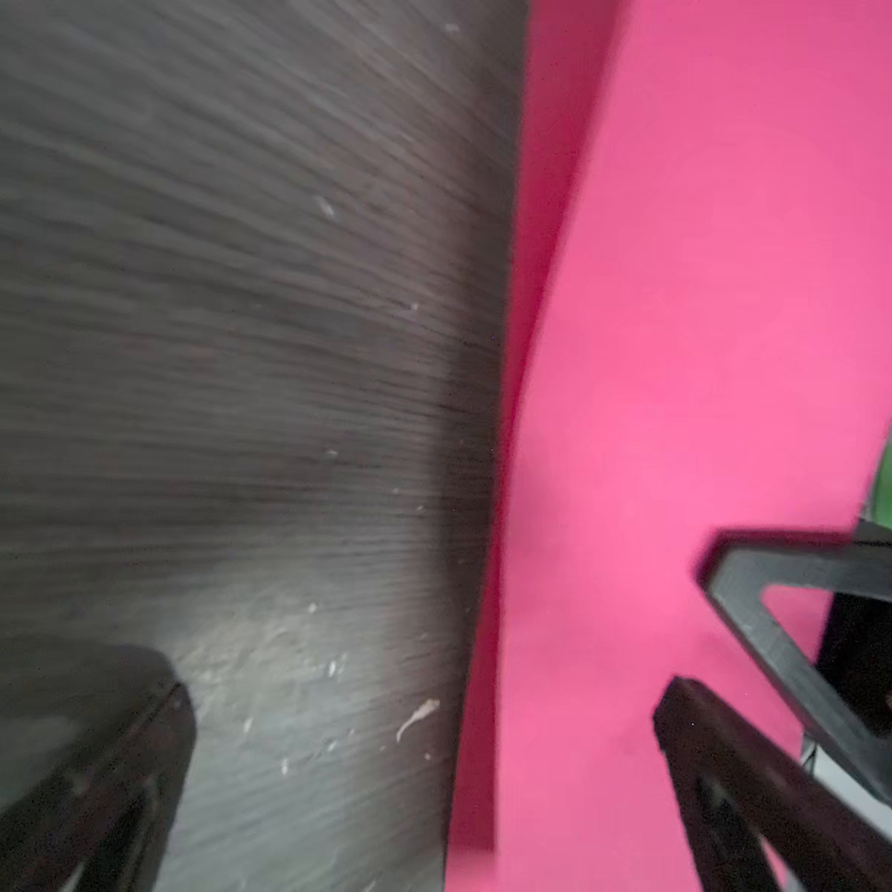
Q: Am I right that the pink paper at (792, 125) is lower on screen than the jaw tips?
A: No.
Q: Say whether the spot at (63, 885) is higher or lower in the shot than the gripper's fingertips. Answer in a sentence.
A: In the shot, the spot at (63, 885) appears lower than the gripper's fingertips.
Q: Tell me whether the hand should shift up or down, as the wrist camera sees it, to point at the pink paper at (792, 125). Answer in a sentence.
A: From the wrist cam's viewpoint, getting the tool on the pink paper at (792, 125) means going up.
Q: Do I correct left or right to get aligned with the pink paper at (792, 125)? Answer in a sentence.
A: The pink paper at (792, 125) lies to the gripper's right.
